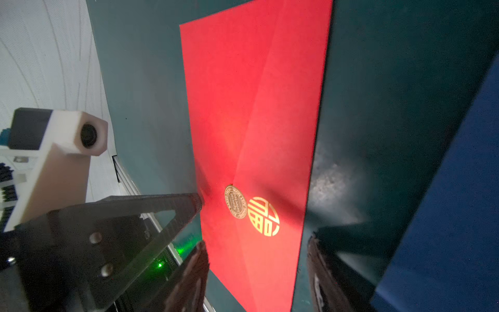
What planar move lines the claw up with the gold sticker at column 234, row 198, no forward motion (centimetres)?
1.5 cm to the left, 0.1 cm up
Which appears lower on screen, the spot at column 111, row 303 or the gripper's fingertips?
the spot at column 111, row 303
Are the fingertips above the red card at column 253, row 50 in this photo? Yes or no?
no
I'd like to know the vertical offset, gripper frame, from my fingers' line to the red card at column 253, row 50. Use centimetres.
9.2 cm up
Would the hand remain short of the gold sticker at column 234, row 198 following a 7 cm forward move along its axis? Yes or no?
no
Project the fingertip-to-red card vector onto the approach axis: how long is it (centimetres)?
around 3.8 cm
